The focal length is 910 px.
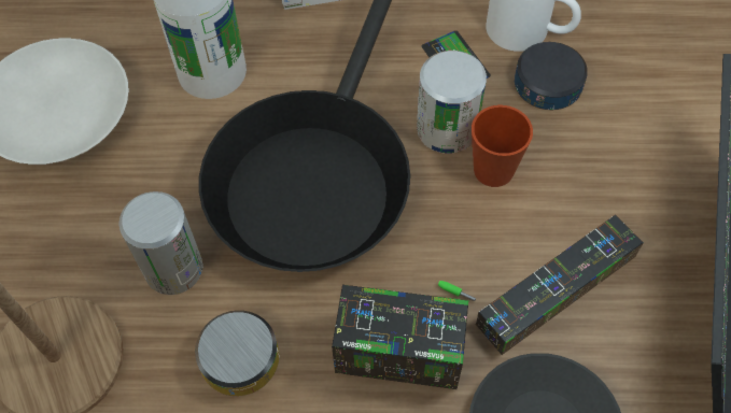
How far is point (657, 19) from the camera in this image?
118.8 centimetres

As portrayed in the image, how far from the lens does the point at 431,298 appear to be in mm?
915

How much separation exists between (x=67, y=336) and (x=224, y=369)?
0.598ft

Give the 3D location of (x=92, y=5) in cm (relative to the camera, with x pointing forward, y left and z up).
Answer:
(121.5, 36.9, 27.1)

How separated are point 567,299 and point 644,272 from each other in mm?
108

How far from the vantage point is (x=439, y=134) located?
3.463 ft

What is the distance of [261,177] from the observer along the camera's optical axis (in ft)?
3.522

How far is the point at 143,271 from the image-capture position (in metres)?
0.963

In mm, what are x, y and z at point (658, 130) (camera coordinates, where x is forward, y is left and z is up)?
(1104, -353, 92)

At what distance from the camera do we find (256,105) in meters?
1.077

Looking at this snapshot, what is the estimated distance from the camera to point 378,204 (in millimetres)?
1053

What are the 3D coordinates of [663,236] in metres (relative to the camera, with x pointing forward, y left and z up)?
(1.034, -0.336, -0.033)

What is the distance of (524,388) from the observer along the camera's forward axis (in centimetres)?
94.2

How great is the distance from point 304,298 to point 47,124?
0.400 meters

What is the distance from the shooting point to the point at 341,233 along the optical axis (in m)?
1.035
